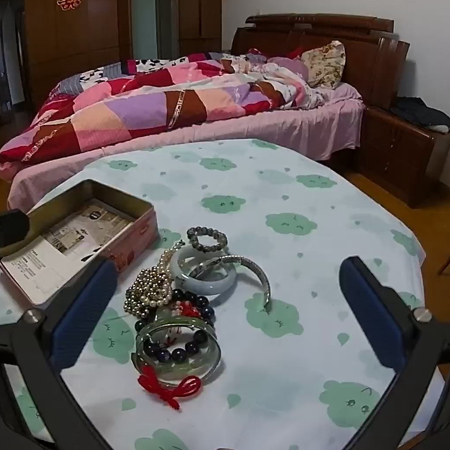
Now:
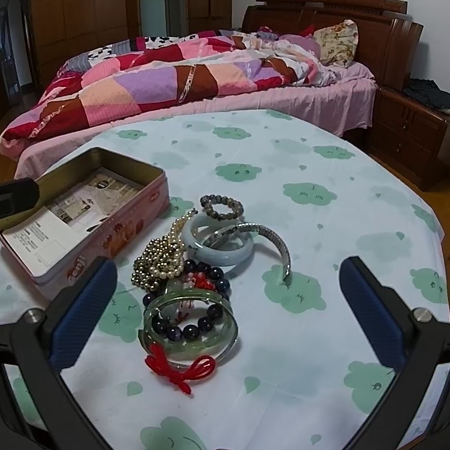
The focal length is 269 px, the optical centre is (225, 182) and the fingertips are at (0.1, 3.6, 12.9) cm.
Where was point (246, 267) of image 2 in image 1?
[229, 296]
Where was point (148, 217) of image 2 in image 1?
[139, 249]
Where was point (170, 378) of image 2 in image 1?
[160, 395]
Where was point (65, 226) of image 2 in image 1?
[61, 255]
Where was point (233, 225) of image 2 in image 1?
[216, 257]
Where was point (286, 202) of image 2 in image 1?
[268, 232]
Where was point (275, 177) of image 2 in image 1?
[259, 207]
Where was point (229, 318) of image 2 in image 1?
[213, 343]
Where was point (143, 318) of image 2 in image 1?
[135, 342]
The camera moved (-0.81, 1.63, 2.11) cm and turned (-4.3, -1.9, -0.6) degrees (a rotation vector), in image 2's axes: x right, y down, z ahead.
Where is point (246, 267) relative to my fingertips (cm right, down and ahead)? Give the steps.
In image 1: (229, 296)
Lens distortion: small
With the camera's turn undone = (229, 296) rotated by (4.3, 1.9, 0.6) degrees = (237, 273)
Disparity in x = 237 - 246 = -9 px, too small to triangulate
Estimated depth: about 25.3 cm
Right of the camera: about 2.0 cm
Down from the camera: about 8.3 cm
From the fingertips = (right, down, depth) - fingertips = (2.0, 8.3, 25.3) - (0.1, 3.6, 12.9) = (1.9, 4.7, 12.4) cm
If I closed now, would that point be between the fingertips? no
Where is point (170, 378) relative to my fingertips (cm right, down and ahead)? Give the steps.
In image 1: (160, 395)
Lens distortion: too large to triangulate
Estimated depth: about 15.1 cm
Right of the camera: about -4.0 cm
Down from the camera: about 14.0 cm
From the fingertips = (right, down, depth) - fingertips = (-4.0, 14.0, 15.1) - (0.1, 3.6, 12.9) = (-4.1, 10.4, 2.2) cm
If I closed now, would that point be between the fingertips? no
